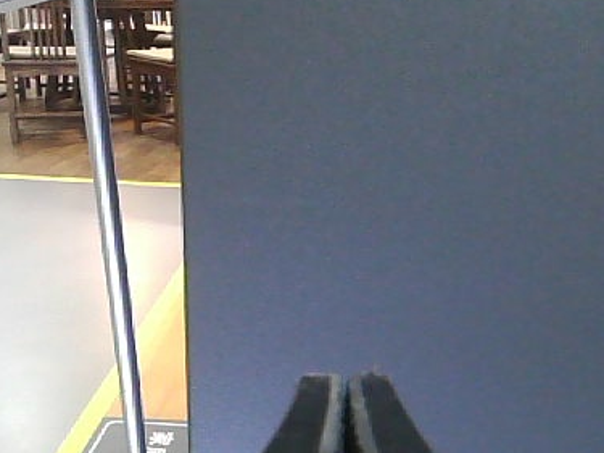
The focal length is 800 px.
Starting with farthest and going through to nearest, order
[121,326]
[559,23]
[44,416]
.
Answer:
1. [44,416]
2. [121,326]
3. [559,23]

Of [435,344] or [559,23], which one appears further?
[435,344]

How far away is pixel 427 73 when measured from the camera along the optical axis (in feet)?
1.528

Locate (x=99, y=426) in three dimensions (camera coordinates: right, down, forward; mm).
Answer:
(-467, 462, 1878)

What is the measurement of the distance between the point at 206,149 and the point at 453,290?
0.181 m

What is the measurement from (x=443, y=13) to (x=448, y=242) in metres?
0.140

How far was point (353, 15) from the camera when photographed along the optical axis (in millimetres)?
459

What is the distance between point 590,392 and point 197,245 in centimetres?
27.8

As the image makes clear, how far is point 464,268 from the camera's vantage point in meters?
0.505

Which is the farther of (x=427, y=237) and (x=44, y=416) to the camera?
(x=44, y=416)

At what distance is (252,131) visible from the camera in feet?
1.605

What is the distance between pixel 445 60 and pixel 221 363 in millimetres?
250

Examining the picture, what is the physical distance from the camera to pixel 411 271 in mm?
509

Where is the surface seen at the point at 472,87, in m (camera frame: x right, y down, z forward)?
(0.101, -0.082, 0.466)

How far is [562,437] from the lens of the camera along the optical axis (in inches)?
21.18

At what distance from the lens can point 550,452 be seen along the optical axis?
54.3 cm

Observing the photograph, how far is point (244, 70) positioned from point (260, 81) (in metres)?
0.011

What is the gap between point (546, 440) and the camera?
0.540 meters

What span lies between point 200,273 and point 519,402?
23.1cm

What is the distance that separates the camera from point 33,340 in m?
2.301

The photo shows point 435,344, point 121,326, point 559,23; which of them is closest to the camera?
point 559,23

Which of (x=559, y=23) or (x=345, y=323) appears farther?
(x=345, y=323)

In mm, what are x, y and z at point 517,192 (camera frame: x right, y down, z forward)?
(133, -21, 484)
